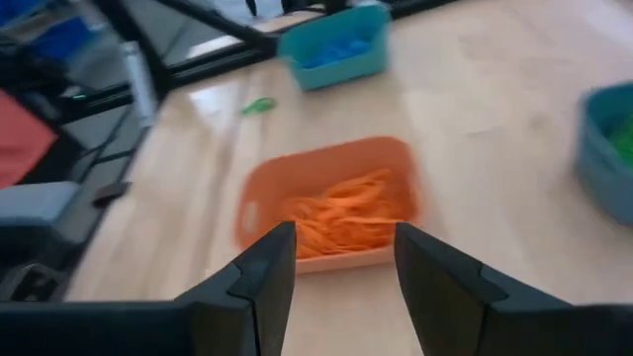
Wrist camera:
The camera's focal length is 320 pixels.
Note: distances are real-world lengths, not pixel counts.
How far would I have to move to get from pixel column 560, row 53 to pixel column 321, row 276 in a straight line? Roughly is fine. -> 0.37 meters.
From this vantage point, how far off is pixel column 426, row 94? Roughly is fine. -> 0.39 meters.
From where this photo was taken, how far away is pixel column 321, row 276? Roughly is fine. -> 0.28 meters.
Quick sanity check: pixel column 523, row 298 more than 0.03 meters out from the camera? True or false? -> True.
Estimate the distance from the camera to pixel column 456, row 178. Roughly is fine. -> 0.30 meters.
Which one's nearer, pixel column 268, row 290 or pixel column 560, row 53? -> Pixel column 268, row 290.
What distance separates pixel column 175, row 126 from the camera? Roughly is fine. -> 0.54 meters.
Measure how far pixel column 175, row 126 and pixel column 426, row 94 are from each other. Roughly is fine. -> 0.40 meters.
